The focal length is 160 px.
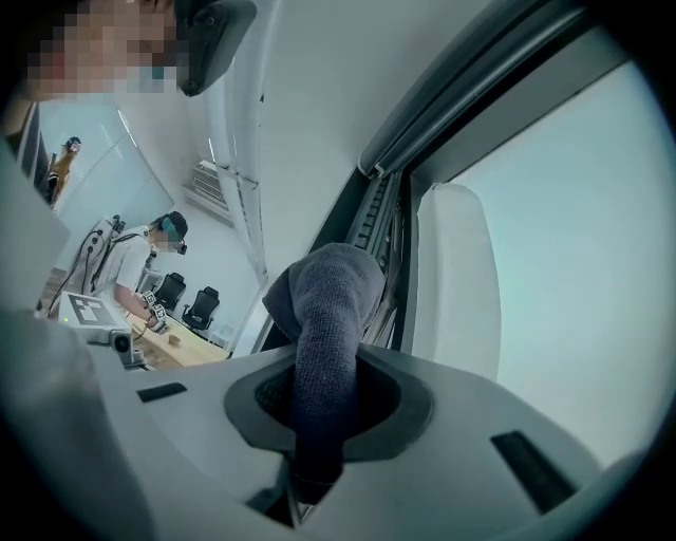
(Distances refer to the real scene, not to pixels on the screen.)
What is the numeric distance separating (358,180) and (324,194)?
9.56 inches

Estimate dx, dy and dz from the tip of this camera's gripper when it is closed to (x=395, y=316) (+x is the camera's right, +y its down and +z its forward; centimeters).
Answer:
(6.8, 0.0, 5.1)

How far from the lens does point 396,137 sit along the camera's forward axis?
14.8cm

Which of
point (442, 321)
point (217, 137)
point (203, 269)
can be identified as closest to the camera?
point (442, 321)

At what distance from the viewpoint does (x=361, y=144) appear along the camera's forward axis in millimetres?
275

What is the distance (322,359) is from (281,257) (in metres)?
1.093

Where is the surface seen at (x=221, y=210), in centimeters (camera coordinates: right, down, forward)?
(-254.7, -120.3, 297.9)

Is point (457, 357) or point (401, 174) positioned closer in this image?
point (457, 357)

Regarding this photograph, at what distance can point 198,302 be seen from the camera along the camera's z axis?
2379 millimetres

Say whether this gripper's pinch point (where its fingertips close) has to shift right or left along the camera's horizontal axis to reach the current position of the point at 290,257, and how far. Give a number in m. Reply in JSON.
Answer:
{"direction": "left", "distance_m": 0.295}

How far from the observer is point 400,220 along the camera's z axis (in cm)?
19.9

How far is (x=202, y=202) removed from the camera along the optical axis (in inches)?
112.27

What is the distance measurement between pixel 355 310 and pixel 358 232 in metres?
0.093

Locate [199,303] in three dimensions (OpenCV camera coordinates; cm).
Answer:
(-255.3, 71.2, 238.3)

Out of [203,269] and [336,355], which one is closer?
[336,355]

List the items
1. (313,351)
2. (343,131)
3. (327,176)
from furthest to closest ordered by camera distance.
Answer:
1. (327,176)
2. (343,131)
3. (313,351)

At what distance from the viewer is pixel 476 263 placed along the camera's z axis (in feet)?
0.440

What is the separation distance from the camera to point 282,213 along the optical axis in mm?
609

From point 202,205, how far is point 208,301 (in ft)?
7.507

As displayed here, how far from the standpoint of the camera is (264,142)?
0.330m

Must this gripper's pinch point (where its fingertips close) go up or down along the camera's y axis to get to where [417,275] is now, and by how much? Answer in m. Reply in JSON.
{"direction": "up", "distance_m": 0.042}

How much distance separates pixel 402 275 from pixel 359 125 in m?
0.285

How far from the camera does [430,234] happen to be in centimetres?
18.3

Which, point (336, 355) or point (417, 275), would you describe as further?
point (417, 275)

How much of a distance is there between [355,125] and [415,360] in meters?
0.360

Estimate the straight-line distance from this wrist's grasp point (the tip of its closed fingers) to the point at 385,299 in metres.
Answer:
0.085

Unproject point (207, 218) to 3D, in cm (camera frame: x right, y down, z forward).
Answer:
(-301.2, -109.9, 305.2)
